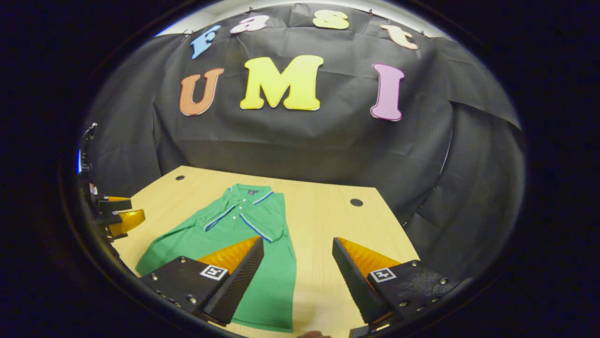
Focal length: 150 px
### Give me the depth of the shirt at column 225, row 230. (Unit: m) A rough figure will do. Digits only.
0.36

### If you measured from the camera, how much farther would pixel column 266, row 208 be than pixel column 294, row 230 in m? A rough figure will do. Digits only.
0.08

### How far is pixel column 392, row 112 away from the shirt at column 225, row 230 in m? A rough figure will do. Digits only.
0.79

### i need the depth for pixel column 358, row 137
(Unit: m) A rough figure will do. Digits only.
0.59

